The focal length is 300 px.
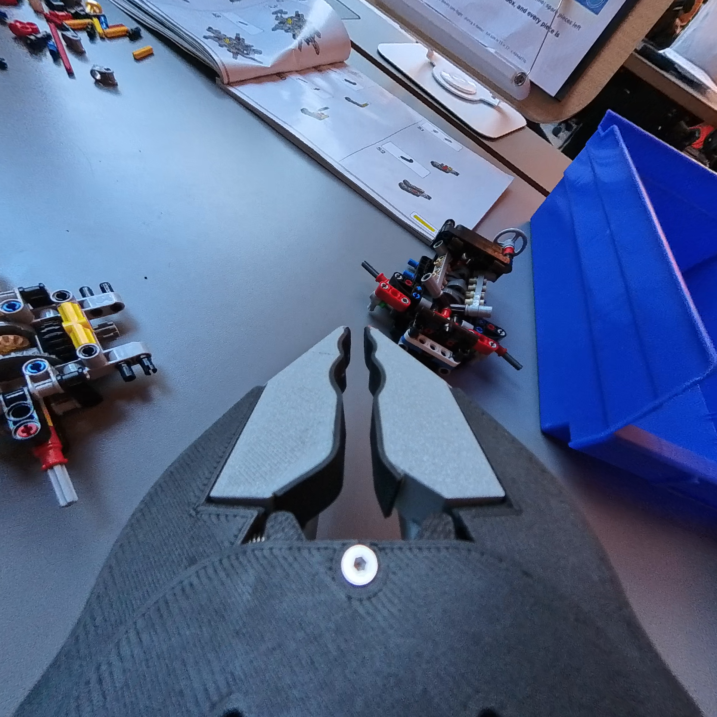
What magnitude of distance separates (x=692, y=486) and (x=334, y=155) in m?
0.35

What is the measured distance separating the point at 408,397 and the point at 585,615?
0.185ft

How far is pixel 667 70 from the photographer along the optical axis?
42.11 inches

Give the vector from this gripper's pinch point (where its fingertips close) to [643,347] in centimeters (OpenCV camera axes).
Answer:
(14.7, 0.8, 0.2)

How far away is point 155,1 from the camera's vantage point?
0.29 m

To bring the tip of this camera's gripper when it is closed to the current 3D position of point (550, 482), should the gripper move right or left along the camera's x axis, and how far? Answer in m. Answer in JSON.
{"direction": "right", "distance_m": 0.044}

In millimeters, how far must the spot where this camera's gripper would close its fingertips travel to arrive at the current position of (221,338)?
79

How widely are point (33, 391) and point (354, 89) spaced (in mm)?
418

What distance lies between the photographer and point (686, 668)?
0.539 feet

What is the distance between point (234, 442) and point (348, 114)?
369mm

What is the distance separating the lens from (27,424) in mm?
106

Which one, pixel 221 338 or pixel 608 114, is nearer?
pixel 221 338

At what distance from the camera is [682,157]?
0.27 meters

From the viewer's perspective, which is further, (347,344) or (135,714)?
(347,344)

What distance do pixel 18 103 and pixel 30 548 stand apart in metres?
0.28

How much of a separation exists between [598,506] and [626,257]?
0.16 meters

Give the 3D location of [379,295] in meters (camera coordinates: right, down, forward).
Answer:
(0.014, -0.041, 0.193)

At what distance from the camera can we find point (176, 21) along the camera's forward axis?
11.31 inches

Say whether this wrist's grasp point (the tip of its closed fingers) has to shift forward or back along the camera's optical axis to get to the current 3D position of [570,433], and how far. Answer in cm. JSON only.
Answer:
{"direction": "forward", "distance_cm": 3.0}

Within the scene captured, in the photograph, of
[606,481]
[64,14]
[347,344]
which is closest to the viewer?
[347,344]

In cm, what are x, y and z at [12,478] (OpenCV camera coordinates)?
(-13.6, 4.7, 11.8)

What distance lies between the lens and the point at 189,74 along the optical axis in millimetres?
276

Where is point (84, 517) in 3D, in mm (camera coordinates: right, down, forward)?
(-109, 63, 119)

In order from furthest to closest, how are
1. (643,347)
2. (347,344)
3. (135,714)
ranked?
(643,347) > (347,344) > (135,714)

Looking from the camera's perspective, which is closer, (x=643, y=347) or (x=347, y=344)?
(x=347, y=344)

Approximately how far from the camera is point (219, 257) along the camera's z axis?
0.20 m

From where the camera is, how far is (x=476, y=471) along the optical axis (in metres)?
0.07
